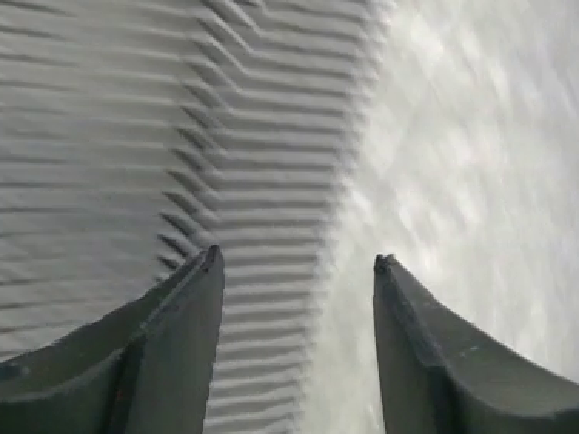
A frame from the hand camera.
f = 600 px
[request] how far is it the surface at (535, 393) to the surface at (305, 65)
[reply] 25.0 cm
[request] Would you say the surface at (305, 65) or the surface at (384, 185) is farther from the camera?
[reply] the surface at (384, 185)
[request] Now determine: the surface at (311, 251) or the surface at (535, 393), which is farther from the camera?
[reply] the surface at (311, 251)
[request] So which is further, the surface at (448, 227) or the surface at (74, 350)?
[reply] the surface at (448, 227)
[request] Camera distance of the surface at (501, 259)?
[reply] 41.9 cm
